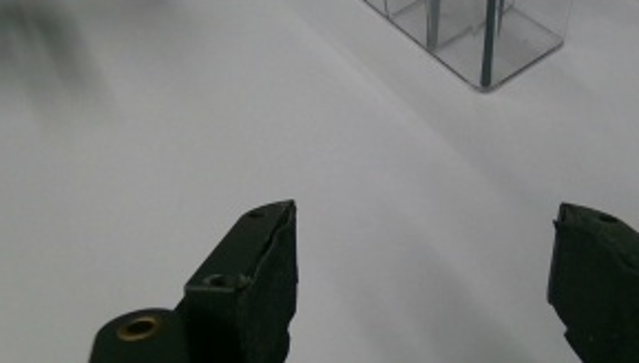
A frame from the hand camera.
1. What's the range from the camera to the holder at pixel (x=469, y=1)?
Approximately 21cm.
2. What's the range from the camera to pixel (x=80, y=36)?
Approximately 36cm.
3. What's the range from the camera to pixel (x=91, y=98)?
Approximately 32cm.
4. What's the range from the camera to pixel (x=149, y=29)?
Approximately 35cm.
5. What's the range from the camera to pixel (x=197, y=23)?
Approximately 34cm.
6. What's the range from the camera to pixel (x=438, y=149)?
Approximately 22cm.
